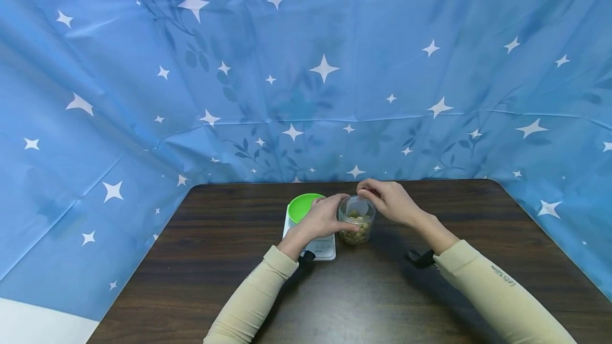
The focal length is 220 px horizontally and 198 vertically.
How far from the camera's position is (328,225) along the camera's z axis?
0.460m

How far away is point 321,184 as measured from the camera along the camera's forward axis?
2.590 feet

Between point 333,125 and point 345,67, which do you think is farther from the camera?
point 333,125

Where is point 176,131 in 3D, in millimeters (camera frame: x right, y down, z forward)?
(-343, -123, 615)

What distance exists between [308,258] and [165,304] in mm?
331

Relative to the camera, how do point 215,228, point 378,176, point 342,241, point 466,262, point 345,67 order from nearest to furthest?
point 466,262
point 345,67
point 342,241
point 215,228
point 378,176

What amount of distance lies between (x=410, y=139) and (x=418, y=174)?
0.569 ft

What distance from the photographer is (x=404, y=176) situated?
731 mm

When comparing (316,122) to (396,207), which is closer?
(396,207)

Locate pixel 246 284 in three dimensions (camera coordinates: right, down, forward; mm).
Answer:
(-100, 226, 404)

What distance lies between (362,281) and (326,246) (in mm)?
114

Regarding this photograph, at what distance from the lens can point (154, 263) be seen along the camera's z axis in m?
0.574

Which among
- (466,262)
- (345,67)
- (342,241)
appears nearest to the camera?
(466,262)

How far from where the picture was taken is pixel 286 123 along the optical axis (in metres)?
0.624

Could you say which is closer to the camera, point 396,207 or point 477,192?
point 396,207

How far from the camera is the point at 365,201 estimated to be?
20.43 inches

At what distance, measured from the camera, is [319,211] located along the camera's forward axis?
47.6 centimetres

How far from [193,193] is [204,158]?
18.7cm

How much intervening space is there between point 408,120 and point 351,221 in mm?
324

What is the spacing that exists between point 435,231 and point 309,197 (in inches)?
11.52

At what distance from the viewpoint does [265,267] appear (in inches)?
16.21

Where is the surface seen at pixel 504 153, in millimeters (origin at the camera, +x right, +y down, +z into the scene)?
(560, -56, 622)

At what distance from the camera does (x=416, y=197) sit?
0.690m
